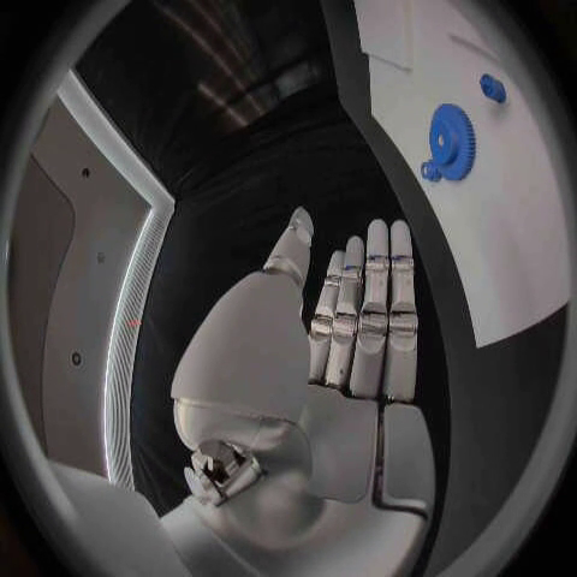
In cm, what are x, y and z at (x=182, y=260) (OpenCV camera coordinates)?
(-81.1, -16.4, 105.3)

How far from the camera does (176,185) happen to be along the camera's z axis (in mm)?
1350

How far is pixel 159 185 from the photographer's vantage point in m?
1.203

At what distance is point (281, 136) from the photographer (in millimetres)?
1056

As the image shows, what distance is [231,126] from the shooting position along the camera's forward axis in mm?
1030

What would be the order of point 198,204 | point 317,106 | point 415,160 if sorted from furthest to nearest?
point 198,204 → point 317,106 → point 415,160

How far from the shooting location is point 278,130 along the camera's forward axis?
1054 mm

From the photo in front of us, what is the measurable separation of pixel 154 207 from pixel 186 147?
1.836 feet

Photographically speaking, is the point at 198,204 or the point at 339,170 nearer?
the point at 339,170

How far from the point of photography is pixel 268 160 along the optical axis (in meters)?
1.054

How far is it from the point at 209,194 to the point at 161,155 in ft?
2.171

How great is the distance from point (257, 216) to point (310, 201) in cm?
31.5

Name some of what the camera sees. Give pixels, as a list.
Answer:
- board (505,241)
- gear (452,126)
- small blue peg (491,88)

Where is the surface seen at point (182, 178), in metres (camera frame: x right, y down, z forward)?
(-1.115, -0.897, 1.310)

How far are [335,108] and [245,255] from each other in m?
1.132

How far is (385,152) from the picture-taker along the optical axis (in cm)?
24.6

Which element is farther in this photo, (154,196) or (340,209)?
(154,196)

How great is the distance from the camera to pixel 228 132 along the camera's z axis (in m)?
1.067
